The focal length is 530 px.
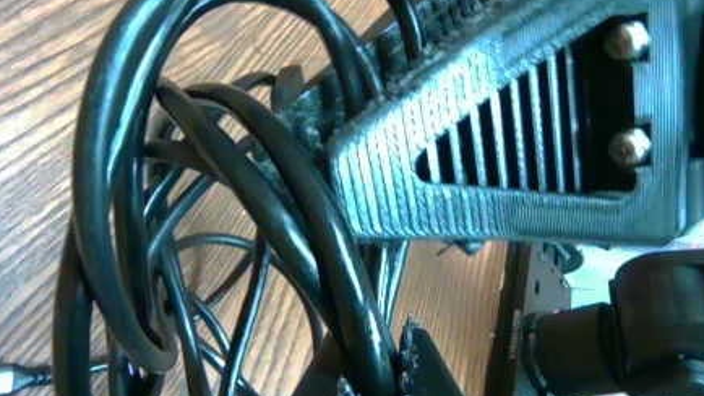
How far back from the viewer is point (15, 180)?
225 mm

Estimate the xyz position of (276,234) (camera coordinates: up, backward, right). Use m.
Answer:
(-0.005, -0.076, -0.011)

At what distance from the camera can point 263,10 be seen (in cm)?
36.3

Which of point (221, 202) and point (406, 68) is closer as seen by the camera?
point (406, 68)

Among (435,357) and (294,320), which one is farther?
(294,320)

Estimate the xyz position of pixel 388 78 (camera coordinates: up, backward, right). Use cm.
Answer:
(2.6, -11.4, 0.8)

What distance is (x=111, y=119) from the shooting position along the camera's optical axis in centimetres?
7.4

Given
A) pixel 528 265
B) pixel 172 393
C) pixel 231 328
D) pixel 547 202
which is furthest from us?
pixel 528 265

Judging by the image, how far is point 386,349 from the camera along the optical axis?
0.250 feet

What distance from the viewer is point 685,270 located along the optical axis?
0.318 meters

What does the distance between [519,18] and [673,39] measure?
3.2cm

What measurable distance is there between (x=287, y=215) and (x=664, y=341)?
0.306 metres

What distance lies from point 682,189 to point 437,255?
0.993ft

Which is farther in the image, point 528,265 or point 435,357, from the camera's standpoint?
point 528,265

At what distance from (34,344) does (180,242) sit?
7.1cm

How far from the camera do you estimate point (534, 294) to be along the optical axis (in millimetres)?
430

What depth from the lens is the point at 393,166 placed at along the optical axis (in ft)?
0.281

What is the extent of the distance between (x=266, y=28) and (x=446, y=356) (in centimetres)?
25.9

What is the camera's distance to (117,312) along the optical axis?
85 millimetres

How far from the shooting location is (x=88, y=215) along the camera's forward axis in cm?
7.4

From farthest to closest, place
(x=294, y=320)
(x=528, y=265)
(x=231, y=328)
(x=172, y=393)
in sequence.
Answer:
(x=528, y=265) > (x=294, y=320) > (x=231, y=328) > (x=172, y=393)

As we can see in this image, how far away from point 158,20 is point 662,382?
1.109 feet

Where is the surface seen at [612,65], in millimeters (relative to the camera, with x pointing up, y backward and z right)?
(25, -94, 49)
